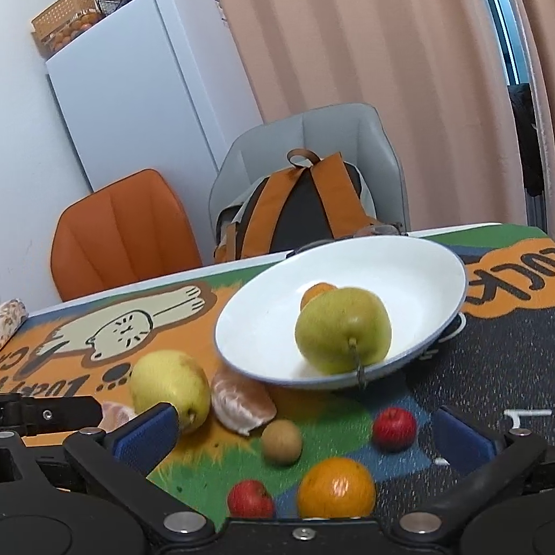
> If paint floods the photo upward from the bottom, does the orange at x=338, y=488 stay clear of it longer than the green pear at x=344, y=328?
No.
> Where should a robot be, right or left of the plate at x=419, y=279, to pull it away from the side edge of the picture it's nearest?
Left.
